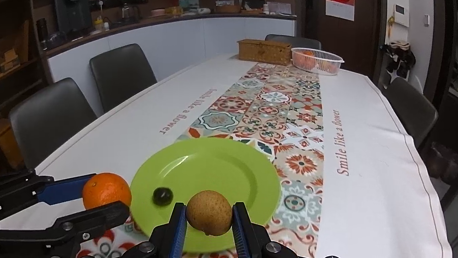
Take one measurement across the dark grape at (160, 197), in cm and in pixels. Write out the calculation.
Actual span ~ 2.9 cm
Endpoints: (152, 197), (173, 197)
Apparent span = 173 - 152 = 21 px
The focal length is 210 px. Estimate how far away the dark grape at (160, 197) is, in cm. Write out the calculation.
Depth = focal length * actual span / apparent span = 210 * 2.9 / 21 = 29.0 cm
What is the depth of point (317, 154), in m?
0.350
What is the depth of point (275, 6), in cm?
155.7
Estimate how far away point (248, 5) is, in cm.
162.9
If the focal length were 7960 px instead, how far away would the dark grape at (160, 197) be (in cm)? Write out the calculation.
Depth = focal length * actual span / apparent span = 7960 * 2.9 / 21 = 1099.2 cm
